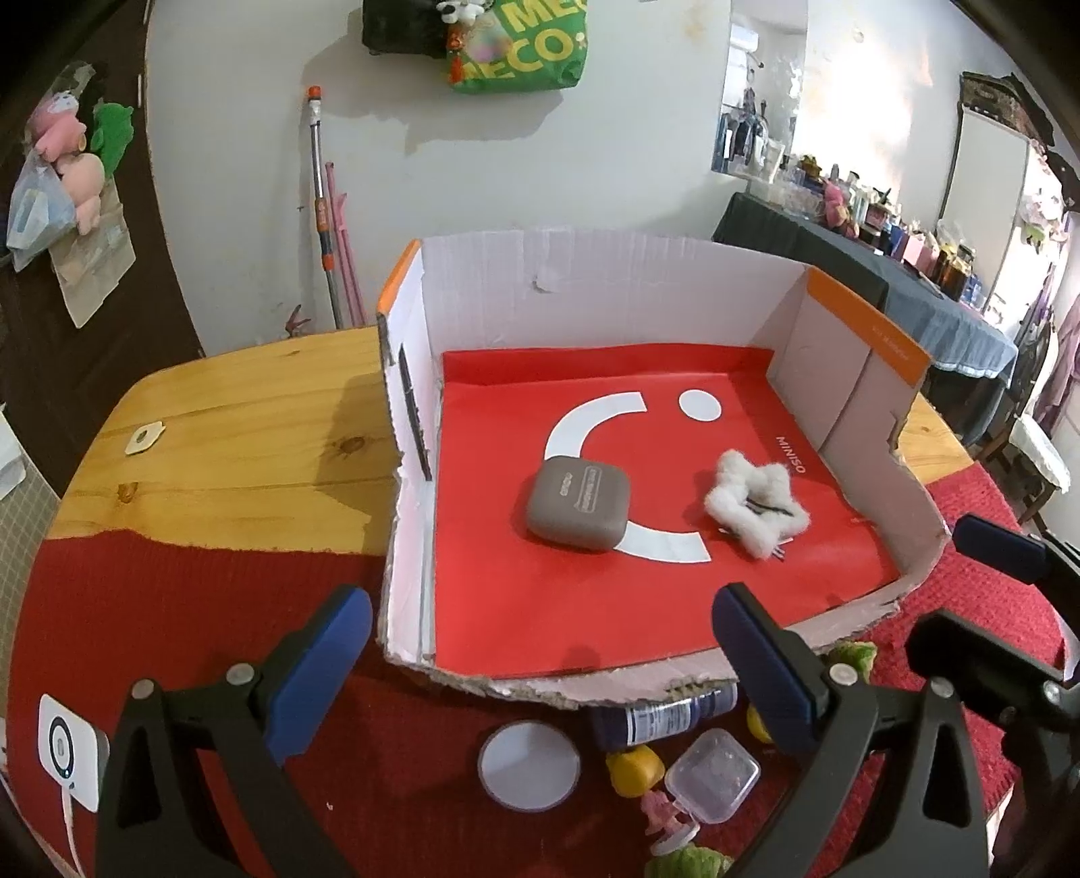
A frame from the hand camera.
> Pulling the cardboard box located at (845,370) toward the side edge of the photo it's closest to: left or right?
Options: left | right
right
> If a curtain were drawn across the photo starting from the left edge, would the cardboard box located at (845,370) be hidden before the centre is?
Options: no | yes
no
